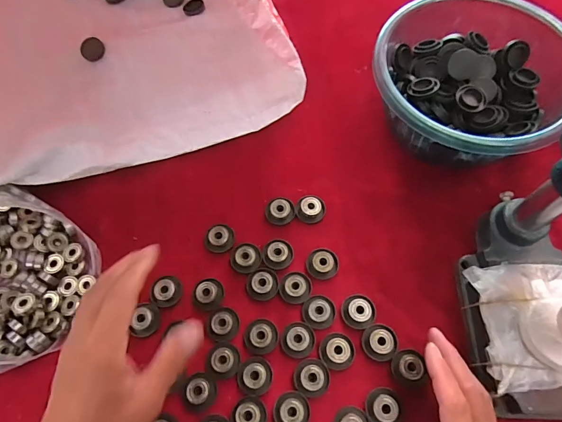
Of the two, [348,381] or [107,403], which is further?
[348,381]

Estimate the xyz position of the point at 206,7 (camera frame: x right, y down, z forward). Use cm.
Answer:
(-11.2, -30.4, 56.3)

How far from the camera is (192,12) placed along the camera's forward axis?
566 millimetres

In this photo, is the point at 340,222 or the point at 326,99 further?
the point at 326,99

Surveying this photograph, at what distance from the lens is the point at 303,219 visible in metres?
0.42

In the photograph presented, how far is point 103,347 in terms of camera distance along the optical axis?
254mm

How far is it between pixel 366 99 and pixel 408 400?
13.44 inches

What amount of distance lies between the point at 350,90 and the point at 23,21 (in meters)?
0.53

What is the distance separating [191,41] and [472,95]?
0.38 meters

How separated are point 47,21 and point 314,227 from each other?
54.2 centimetres

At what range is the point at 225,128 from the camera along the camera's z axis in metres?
0.47

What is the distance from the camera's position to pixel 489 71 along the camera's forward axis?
43.5cm

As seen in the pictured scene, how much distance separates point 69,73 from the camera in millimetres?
526

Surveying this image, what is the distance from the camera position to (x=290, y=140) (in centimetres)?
46.4

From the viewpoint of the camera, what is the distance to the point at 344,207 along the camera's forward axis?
0.42m

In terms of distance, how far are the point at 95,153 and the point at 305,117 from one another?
9.97 inches

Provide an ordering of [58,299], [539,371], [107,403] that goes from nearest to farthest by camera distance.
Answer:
[107,403], [539,371], [58,299]

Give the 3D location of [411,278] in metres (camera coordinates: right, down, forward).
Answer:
(0.134, 0.069, 0.386)

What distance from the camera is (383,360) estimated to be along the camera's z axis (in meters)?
0.35

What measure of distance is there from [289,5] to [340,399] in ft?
1.77

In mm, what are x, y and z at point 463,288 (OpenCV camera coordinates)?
(182, 78, 376)

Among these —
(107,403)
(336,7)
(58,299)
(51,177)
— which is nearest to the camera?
(107,403)

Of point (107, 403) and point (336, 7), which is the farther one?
point (336, 7)
